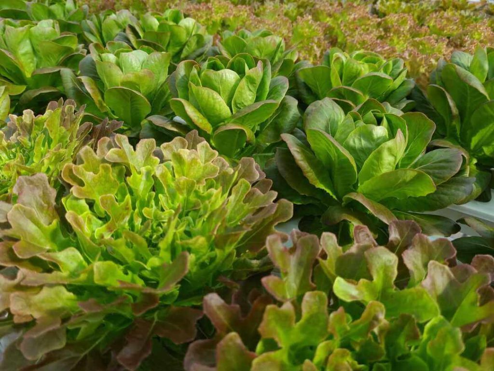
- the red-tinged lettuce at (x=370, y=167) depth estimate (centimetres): 80.2
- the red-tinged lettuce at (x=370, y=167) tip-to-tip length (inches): 9.8
